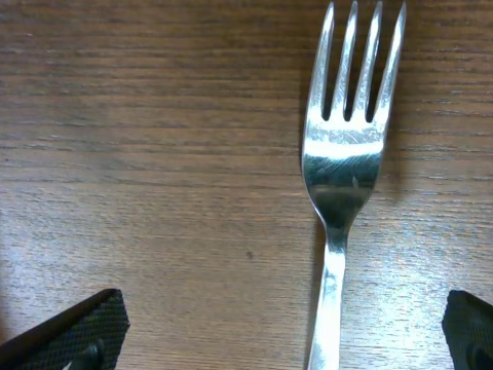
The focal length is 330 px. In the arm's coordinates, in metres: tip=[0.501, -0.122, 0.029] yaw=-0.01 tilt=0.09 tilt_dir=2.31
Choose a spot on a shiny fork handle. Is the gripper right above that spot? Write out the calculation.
Shiny fork handle: pixel (324, 350)
Spot straight below the gripper: (287, 243)
Offset right in the image ≈ 0.017 m
Offset up in the image ≈ -0.053 m
Image right, in the arm's axes = (cos(yaw), sin(yaw)) = (cos(-0.01), sin(-0.01)) = (1.000, -0.010)
Image up, in the arm's axes = (-sin(yaw), cos(yaw)) = (0.010, 1.000)
Move = offset right · image right + offset up · image up = 0.017 · (1.000, -0.010) + (-0.053) · (0.010, 1.000) = (0.016, -0.053) m
New position = tip + move = (0.501, -0.122) + (0.016, -0.053) = (0.517, -0.175) m
Length of the move = √(0.016² + (-0.053)²) = 0.055 m
Lined up (within 0.02 m)? 0.055 ≥ 0.02, so no
